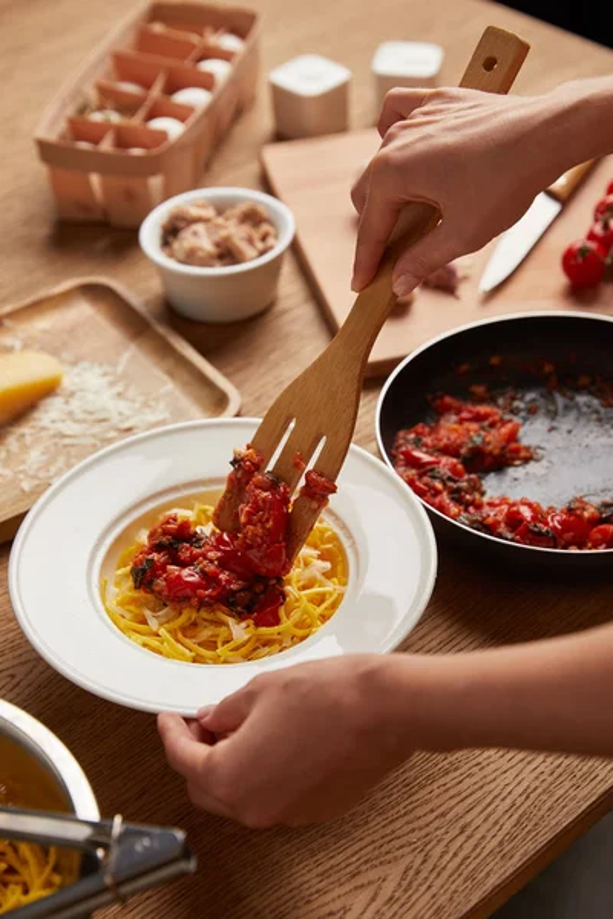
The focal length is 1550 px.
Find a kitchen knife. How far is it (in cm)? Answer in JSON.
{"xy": [531, 228], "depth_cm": 117.3}
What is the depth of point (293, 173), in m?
1.27
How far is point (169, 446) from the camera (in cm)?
94.2
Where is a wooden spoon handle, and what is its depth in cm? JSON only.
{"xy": [425, 216], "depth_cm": 89.1}
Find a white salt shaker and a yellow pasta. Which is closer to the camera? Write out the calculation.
White salt shaker: pixel (310, 97), depth ≈ 129.8 cm
Yellow pasta: pixel (218, 622), depth ≈ 86.0 cm
Comparison: 86.0 < 129.8
Closer: yellow pasta
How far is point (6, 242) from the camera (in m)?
1.23
